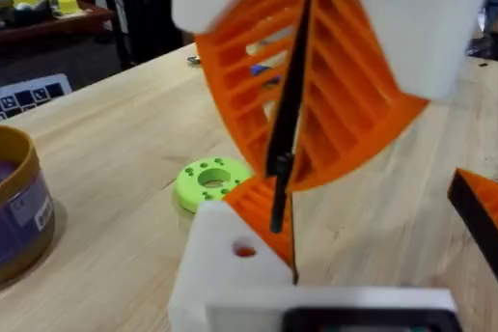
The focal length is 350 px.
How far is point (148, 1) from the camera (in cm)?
231.0
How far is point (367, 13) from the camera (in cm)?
10.5
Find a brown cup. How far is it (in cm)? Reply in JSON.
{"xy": [13, 207], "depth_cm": 28.7}
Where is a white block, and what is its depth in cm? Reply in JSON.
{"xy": [225, 264], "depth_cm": 11.4}
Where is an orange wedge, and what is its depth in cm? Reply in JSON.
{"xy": [257, 202], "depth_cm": 17.8}
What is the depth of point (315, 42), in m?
0.121
